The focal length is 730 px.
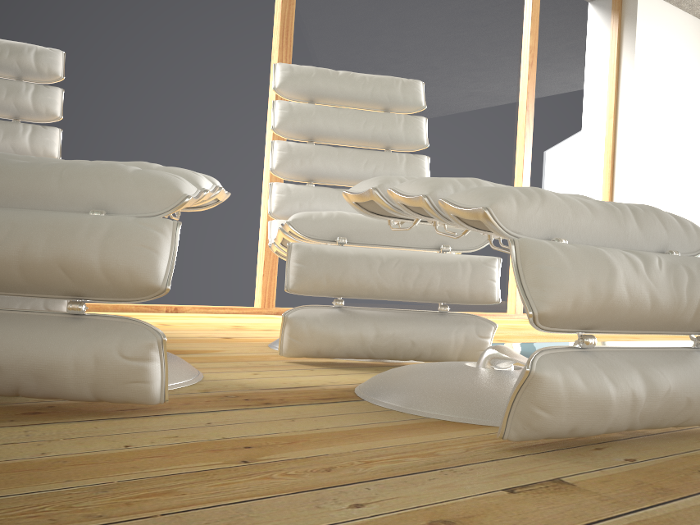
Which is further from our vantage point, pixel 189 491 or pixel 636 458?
pixel 636 458

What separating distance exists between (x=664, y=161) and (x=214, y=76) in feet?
12.1

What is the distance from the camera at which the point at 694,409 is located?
3.76 feet

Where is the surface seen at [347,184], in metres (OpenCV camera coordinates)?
(-0.01, -0.27, 2.53)

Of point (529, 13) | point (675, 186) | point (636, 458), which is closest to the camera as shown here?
point (636, 458)

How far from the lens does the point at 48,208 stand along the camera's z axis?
1.20 m

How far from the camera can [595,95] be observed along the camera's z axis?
5201mm

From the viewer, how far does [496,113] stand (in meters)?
4.58

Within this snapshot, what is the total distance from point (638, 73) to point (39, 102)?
4.30 metres

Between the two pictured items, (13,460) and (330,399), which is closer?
(13,460)

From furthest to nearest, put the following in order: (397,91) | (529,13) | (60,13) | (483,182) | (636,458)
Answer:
1. (529,13)
2. (60,13)
3. (397,91)
4. (483,182)
5. (636,458)

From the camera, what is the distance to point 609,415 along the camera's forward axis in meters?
1.04

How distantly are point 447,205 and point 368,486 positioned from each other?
0.50 metres

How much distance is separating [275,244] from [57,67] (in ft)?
3.65

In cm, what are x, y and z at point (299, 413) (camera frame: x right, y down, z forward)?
(-8, 25, 120)

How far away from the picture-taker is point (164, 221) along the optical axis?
3.71 ft

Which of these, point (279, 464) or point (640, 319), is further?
point (640, 319)

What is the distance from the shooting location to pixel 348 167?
8.11ft

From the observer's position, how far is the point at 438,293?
1.84 meters

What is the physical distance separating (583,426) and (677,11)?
549 centimetres

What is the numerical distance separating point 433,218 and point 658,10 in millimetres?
4950

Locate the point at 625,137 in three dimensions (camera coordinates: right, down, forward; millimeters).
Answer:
(2015, -916, 5256)

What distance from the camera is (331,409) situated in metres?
1.25
